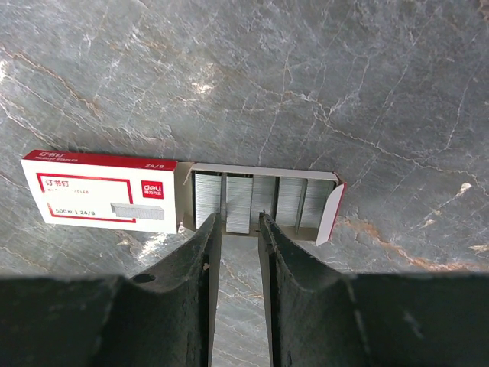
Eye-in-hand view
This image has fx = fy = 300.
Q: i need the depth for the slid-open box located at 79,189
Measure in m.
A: 0.142 m
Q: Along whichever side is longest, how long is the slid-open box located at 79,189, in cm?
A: 15.0 cm
